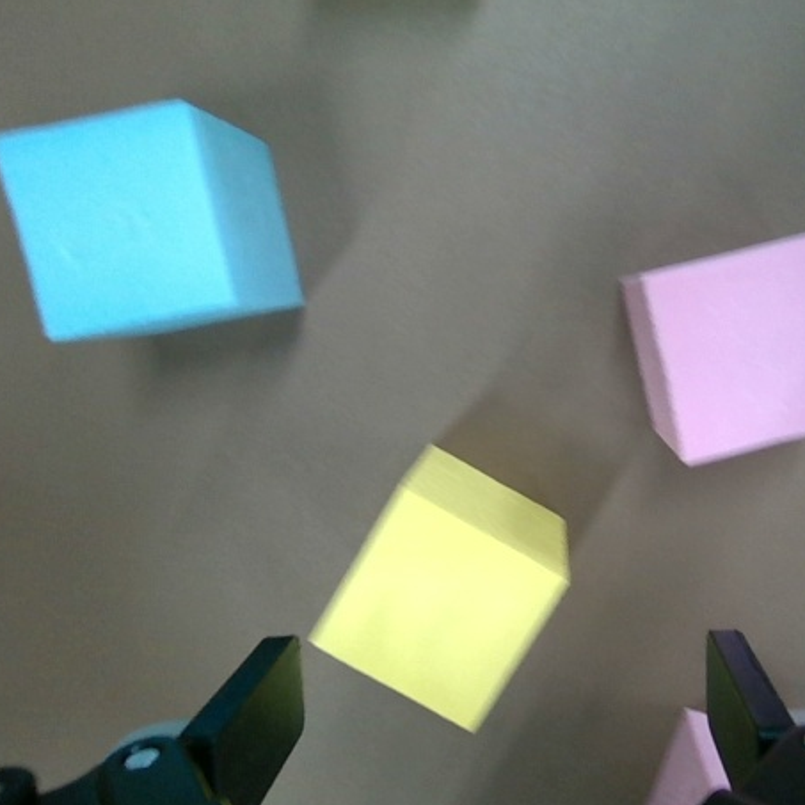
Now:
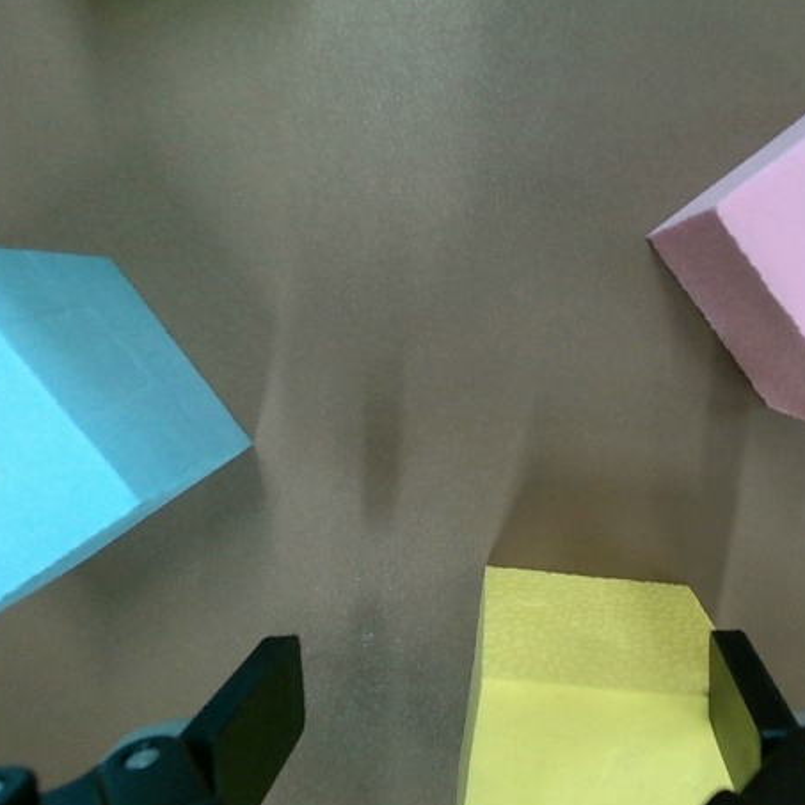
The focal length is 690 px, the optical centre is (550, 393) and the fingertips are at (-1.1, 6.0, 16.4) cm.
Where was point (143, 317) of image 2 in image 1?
[272, 190]
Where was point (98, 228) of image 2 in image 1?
[269, 122]
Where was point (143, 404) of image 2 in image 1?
[254, 246]
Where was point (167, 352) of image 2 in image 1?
[277, 221]
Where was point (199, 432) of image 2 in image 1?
[277, 282]
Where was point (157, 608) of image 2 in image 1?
[190, 388]
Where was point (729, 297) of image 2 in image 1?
[645, 340]
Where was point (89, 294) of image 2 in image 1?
[248, 161]
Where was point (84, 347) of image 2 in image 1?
[235, 194]
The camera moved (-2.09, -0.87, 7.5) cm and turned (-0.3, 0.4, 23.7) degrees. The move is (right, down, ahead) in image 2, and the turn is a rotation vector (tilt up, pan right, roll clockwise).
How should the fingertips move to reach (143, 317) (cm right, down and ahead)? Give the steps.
In image 1: (272, 190)
Lens distortion: small
Corrected for the turn = (272, 190) rotated by (0.3, -0.4, -23.7) degrees = (207, 316)
Parallax in x = 207 - 143 = 64 px
Pixels from centre = 207 - 550 = -343 px
Depth = (focal length × move right - pixels from centre × move ahead) / parallax = (690 × (-2.09) - (-343) × 7.5) / 64 = (-1442.1 - (-2572.5)) / 64 = 1130.4 / 64 = 17.7 cm
Right of the camera ≈ -10.6 cm
Down from the camera ≈ -2.0 cm
From the fingertips = (right, down, depth) - fingertips = (-10.6, -2.0, 17.7) - (-1.1, 6.0, 16.4) = (-9.5, -8.0, 1.3) cm
Is that point where the fingertips would close? no
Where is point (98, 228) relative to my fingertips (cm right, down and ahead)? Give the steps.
In image 1: (269, 122)
Lens distortion: small
Corrected for the turn = (269, 122) rotated by (0.3, -0.4, -23.7) degrees = (177, 255)
Parallax in x = 177 - 98 = 79 px
Pixels from centre = 177 - 550 = -373 px
Depth = (focal length × move right - pixels from centre × move ahead) / parallax = (690 × (-2.09) - (-373) × 7.5) / 79 = (-1442.1 - (-2797.5)) / 79 = 1355.4 / 79 = 17.2 cm
Right of the camera ≈ -11.4 cm
Down from the camera ≈ -4.2 cm
From the fingertips = (right, down, depth) - fingertips = (-11.4, -4.2, 17.2) - (-1.1, 6.0, 16.4) = (-10.3, -10.2, 0.8) cm
Is that point where the fingertips would close? no
